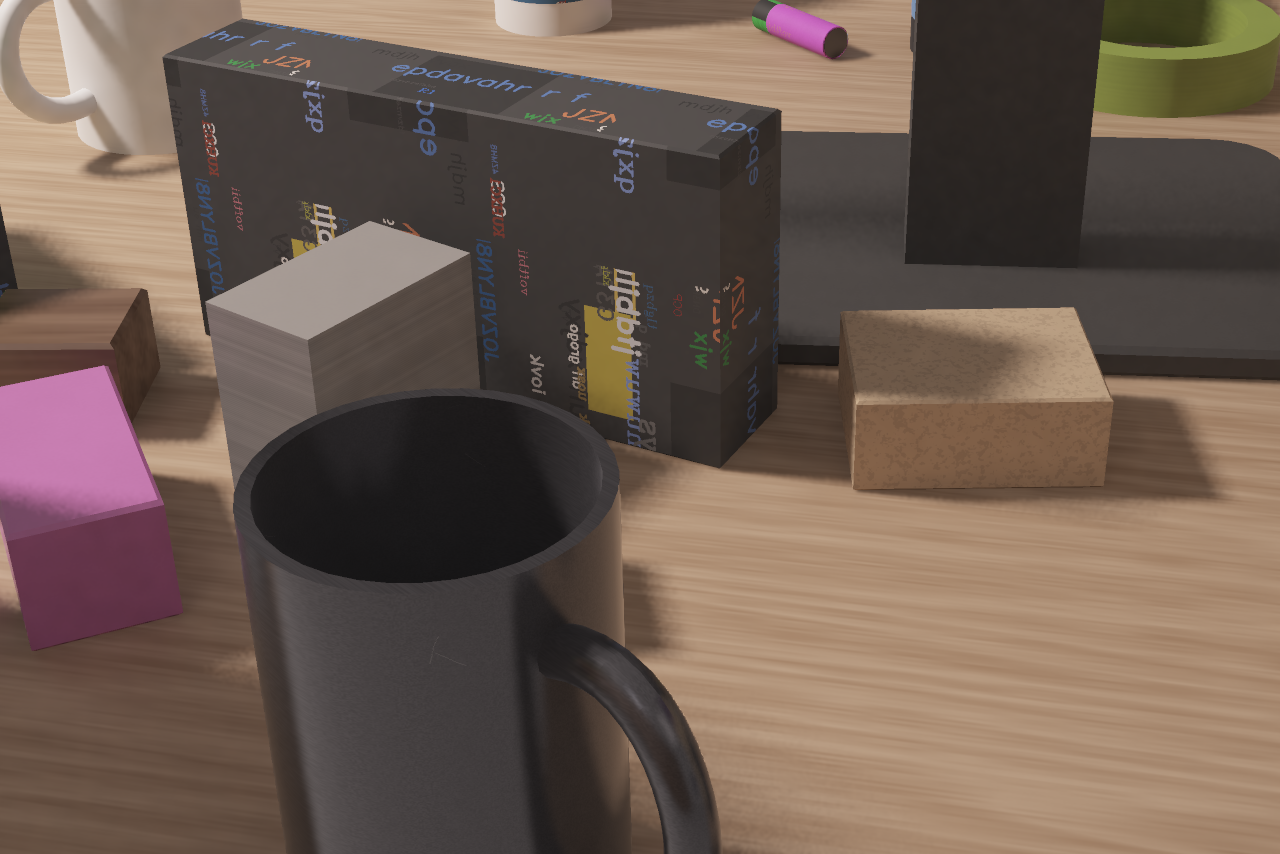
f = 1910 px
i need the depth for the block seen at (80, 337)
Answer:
21.5 inches.
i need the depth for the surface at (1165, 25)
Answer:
32.2 inches.
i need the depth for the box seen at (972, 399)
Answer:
19.9 inches.
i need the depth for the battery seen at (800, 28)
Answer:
32.3 inches.
